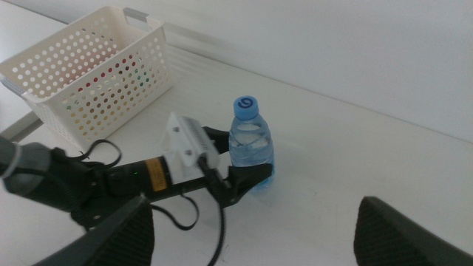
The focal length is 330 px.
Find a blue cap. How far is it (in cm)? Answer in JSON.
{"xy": [245, 109], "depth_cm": 40.3}
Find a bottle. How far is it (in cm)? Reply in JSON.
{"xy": [250, 147], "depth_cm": 44.0}
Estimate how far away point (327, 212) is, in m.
0.497
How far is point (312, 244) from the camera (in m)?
0.465
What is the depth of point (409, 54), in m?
0.516
